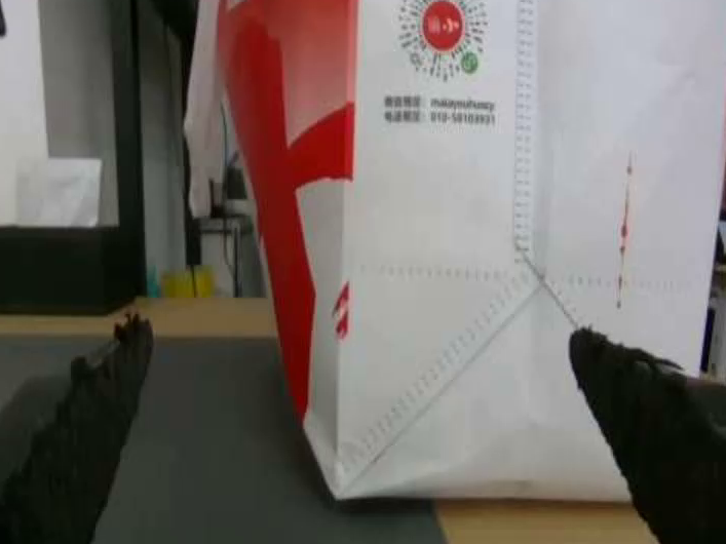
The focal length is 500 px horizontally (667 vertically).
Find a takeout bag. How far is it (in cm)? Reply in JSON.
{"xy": [492, 227], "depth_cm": 25.8}
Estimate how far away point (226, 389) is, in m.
0.454
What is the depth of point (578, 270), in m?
0.262
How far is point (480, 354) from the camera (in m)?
0.265
